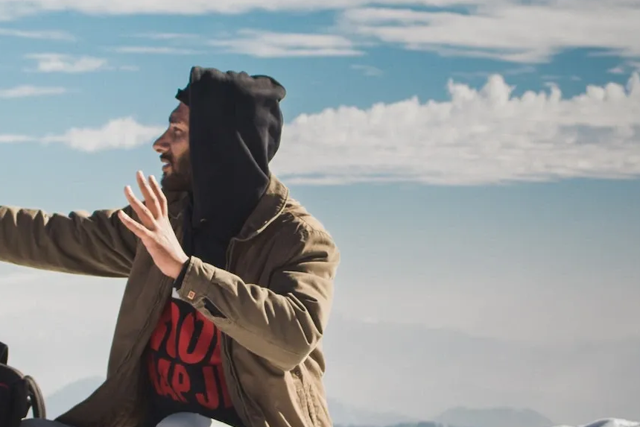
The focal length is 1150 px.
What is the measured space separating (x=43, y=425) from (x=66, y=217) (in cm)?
114

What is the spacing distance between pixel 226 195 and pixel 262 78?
59cm

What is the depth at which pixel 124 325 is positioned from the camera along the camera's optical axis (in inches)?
218

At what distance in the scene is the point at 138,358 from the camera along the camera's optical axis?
553 cm

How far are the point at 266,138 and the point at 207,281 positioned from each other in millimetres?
1035

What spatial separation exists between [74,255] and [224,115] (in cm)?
120

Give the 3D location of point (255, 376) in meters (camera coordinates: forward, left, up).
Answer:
(5.23, 0.30, -0.74)

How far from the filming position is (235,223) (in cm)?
547

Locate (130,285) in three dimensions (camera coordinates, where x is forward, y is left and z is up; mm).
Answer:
(5608, 933, -353)

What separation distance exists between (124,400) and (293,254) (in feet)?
3.82

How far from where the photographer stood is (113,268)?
599 cm

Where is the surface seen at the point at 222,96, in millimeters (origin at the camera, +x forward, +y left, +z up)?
(5425, 463, 551)

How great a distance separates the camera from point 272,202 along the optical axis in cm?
543

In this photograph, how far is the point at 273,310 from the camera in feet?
15.9

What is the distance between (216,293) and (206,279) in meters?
0.08

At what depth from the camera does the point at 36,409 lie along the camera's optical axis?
18.2 feet

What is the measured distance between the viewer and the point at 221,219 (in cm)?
548

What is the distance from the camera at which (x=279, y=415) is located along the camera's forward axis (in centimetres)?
529
